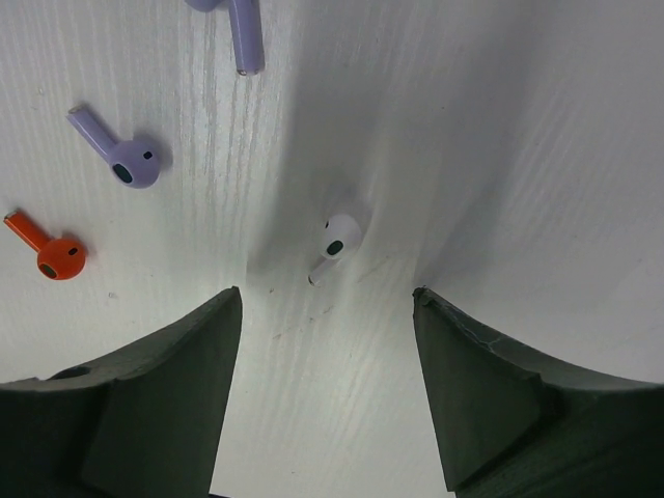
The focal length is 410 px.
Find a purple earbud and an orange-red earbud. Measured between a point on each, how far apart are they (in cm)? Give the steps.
Purple earbud: at (132, 160), depth ≈ 12.3 cm
Orange-red earbud: at (60, 256), depth ≈ 14.9 cm
Difference across the image ≈ 5.0 cm
Depth difference = 14.9 − 12.3 = 2.6 cm
Distance = √(difference across the image² + depth difference²) = √(5.0² + 2.6²) = 5.6 cm
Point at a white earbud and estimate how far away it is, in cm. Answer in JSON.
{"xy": [342, 238], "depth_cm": 14.0}
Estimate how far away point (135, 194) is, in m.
0.143
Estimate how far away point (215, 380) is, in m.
0.115
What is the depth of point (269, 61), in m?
0.116
